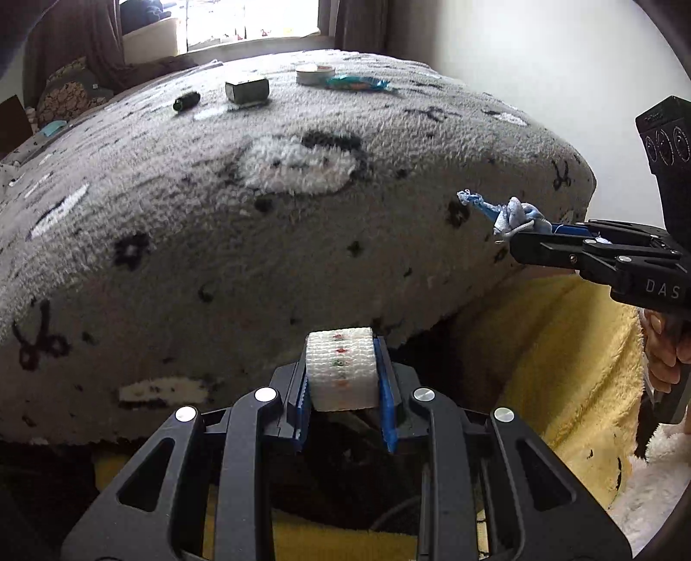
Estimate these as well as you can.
Would you say the white tin at (x=315, y=73) lies more than 29 in from where the camera is?
1. No
2. Yes
1.
I need to know: is the blue snack wrapper at (x=356, y=83) over 5.6 in from the camera?
1. No
2. Yes
2.
Judging from the image, how far is the blue snack wrapper at (x=356, y=83) from the green box at (x=247, y=89)?
1. 5.9 in
2. 10.3 in
1.
Find the distance between the spot at pixel (x=134, y=380) and the camera.
1. 5.6 in
2. 10.7 in
1.
What is the depth value of the grey patterned blanket at (x=258, y=207)?
1. 4.0 in
2. 5.9 in
2.
Where along the depth axis is the white bandage roll at (x=340, y=370), counting from the camera?
1. 6.4 in
2. 1.9 in
3. 3.5 in
3.
How far is the small dark bottle at (x=186, y=101) from me, looking through this camera?
1. 6.6 in
2. 10.8 in
3. 4.1 in
4. 17.6 in
2.
Say which is more distant from the camera: the spot at pixel (x=257, y=105) or the spot at pixel (x=339, y=70).
1. the spot at pixel (x=339, y=70)
2. the spot at pixel (x=257, y=105)
1.
